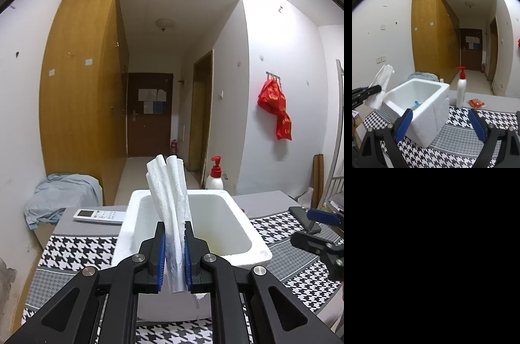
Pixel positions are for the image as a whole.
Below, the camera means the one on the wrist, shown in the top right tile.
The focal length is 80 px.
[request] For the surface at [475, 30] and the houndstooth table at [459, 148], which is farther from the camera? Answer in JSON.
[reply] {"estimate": "surface at [475, 30]"}
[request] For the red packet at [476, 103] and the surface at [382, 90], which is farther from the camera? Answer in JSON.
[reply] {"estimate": "red packet at [476, 103]"}
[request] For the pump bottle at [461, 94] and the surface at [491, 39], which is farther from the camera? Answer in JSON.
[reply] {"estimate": "surface at [491, 39]"}
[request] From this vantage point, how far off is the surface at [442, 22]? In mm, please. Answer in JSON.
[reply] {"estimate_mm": 1277}
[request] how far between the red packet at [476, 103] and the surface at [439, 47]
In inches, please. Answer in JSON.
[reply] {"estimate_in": 49.9}
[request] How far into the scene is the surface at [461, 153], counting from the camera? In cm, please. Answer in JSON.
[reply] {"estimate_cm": 16.9}
